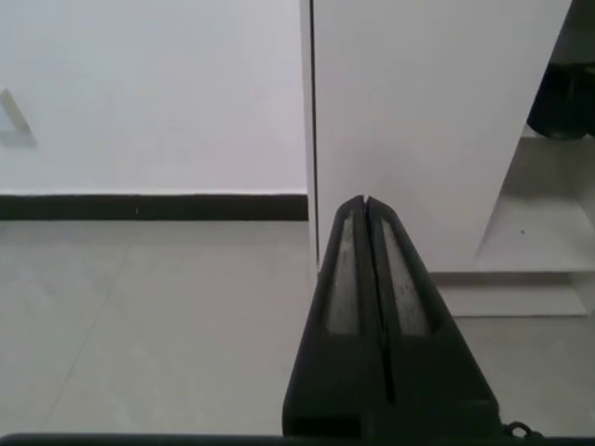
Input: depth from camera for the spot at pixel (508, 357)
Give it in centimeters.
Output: I'd estimate 62.1 centimeters.
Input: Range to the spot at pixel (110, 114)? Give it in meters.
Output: Somewhere near 0.707 meters.
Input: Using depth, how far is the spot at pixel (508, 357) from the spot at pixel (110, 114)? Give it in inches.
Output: Estimated: 30.6 inches.
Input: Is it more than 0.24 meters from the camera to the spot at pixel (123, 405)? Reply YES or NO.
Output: YES
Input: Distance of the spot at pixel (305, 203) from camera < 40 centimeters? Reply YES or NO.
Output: NO
